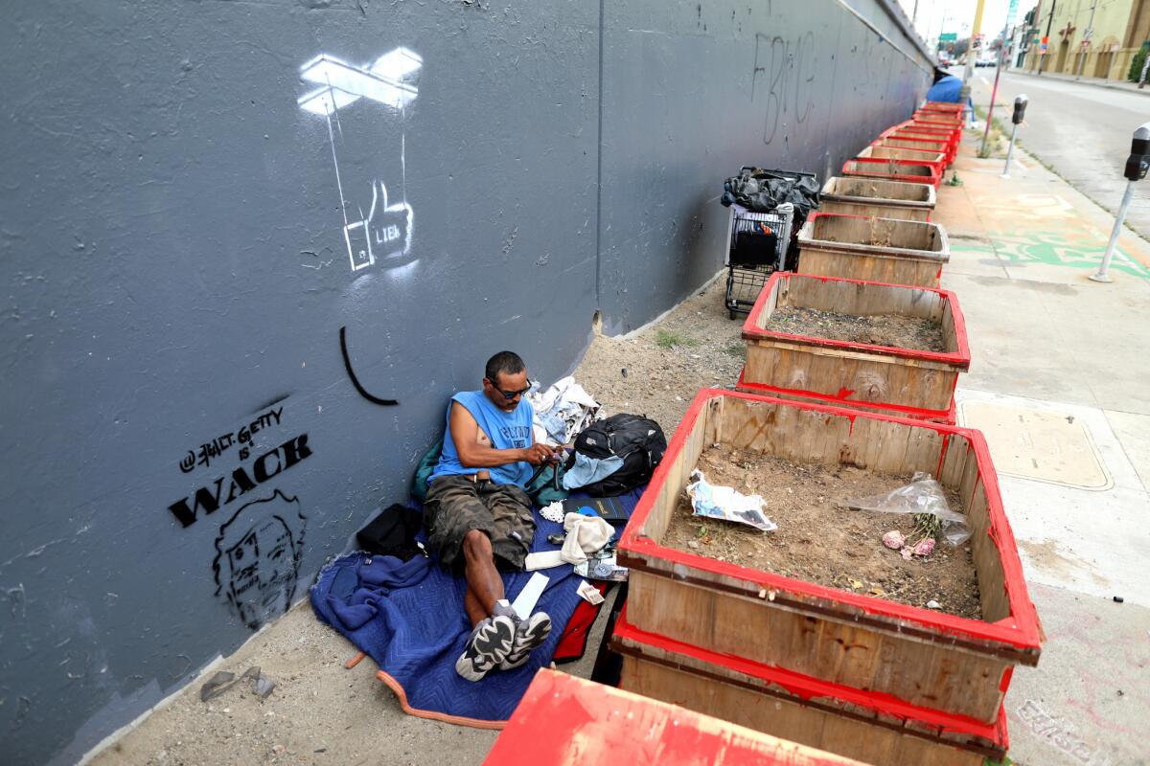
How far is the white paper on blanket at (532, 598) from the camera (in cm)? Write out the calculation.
Endpoints: (544, 574), (517, 616)
True span ≈ 25.7 cm
Apparent span = √((544 − 517)² + (616 − 574)²) = 50 px
Focal length ≈ 710 px
Distance = focal length × true span ÷ apparent span = 710 × 25.7 ÷ 50 = 364.9 cm
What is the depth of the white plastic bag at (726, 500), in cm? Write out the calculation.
Endpoints: (686, 488), (777, 527)
True span ≈ 40.6 cm
Apparent span = √((777 − 686)² + (527 − 488)²) = 99 px
Distance = focal length × true span ÷ apparent span = 710 × 40.6 ÷ 99 = 291.2 cm
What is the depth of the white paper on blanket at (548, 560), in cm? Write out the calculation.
Endpoints: (524, 567), (565, 561)
True span ≈ 22.7 cm
Apparent span = √((565 − 524)² + (567 − 561)²) = 41 px
Distance = focal length × true span ÷ apparent span = 710 × 22.7 ÷ 41 = 393.1 cm
